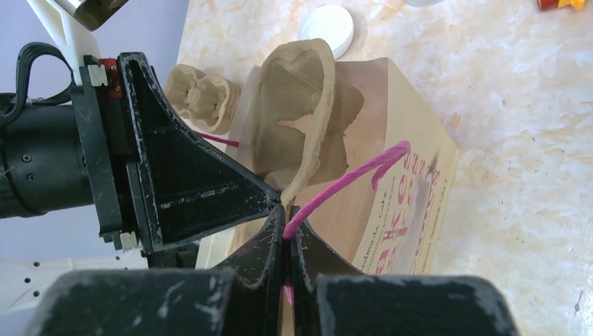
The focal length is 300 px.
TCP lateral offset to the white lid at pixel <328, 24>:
2.3 inches to the right.
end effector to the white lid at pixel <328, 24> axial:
17.0 inches.
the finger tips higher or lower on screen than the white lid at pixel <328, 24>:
Lower.
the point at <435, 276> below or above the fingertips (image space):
Below.
